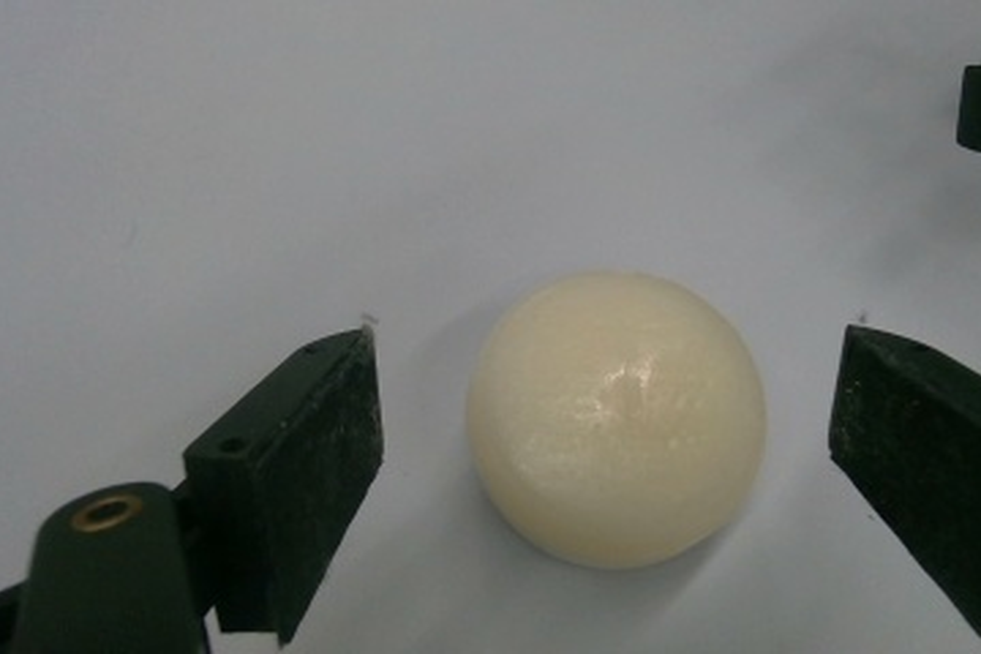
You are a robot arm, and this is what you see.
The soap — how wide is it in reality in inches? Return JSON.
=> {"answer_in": 2.6}
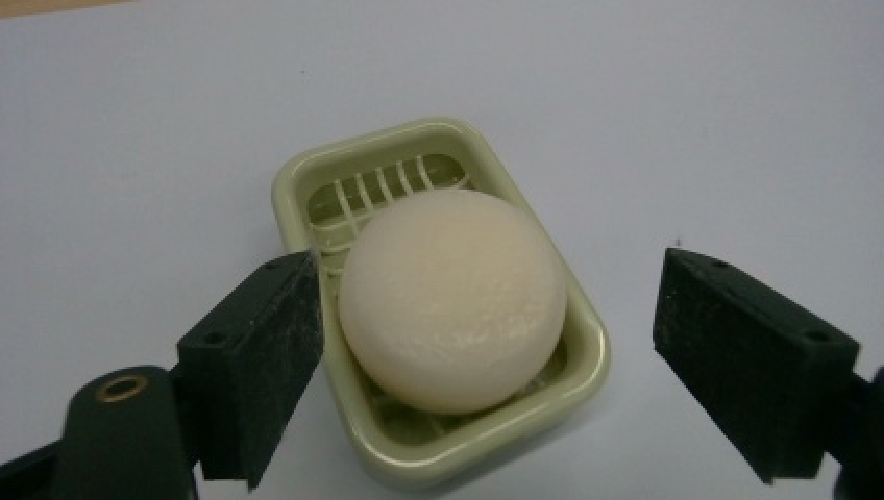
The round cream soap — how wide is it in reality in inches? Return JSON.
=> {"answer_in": 2.7}
